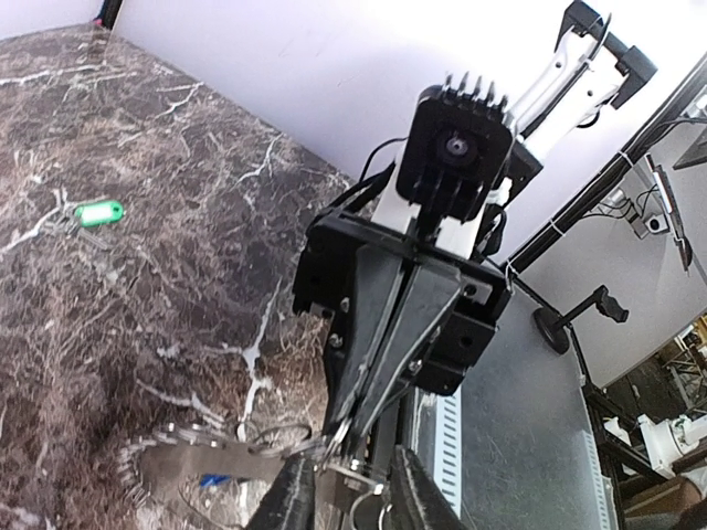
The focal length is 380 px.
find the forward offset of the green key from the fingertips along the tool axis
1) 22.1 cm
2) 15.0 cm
1) 22.1 cm
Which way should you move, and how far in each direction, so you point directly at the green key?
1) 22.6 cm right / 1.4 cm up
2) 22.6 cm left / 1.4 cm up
2) 22.6 cm left / 1.4 cm up
